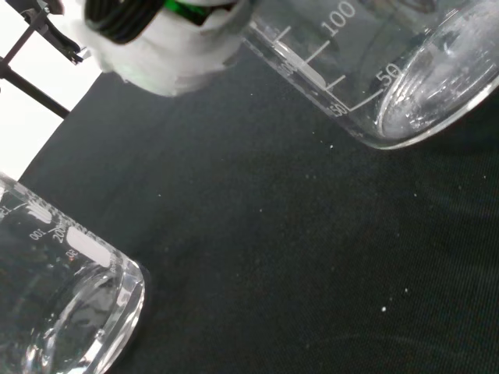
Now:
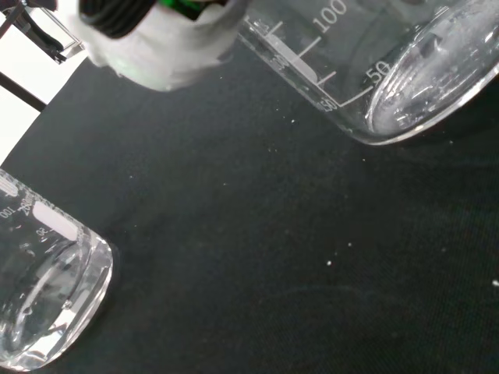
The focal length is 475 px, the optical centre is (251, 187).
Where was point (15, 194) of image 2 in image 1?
[49, 221]
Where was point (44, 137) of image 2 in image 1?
[67, 146]
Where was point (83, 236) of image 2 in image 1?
[115, 261]
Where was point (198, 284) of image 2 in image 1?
[237, 320]
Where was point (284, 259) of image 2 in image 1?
[332, 299]
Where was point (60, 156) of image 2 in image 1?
[84, 167]
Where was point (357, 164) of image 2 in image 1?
[408, 198]
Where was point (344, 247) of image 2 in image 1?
[399, 292]
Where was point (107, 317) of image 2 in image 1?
[141, 348]
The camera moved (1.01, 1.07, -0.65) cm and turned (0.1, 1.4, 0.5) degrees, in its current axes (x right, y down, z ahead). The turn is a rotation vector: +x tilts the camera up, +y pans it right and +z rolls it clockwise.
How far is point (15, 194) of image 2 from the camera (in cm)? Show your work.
Same point in image 1: (49, 221)
Lens distortion: small
Without the rotation = (49, 221) rotated by (-0.1, -1.4, -0.5) degrees = (35, 224)
Disparity in y = 224 - 194 = 30 px
Pixels from centre = 224 - 187 = 37 px
Depth = (focal length × move down - pixels from centre × move ahead) / disparity = (475 × 1.07 - 37 × (-0.65)) / 30 = (508.25 - (-24.05)) / 30 = 532.3 / 30 = 17.7 cm
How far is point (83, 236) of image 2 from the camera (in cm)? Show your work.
Same point in image 1: (115, 261)
Lens distortion: small
Without the rotation = (115, 261) rotated by (-0.1, -1.4, -0.5) degrees = (103, 264)
Disparity in y = 264 - 236 = 28 px
Pixels from centre = 264 - 187 = 77 px
Depth = (focal length × move down - pixels from centre × move ahead) / disparity = (475 × 1.07 - 77 × (-0.65)) / 28 = (508.25 - (-50.05)) / 28 = 558.3 / 28 = 19.9 cm
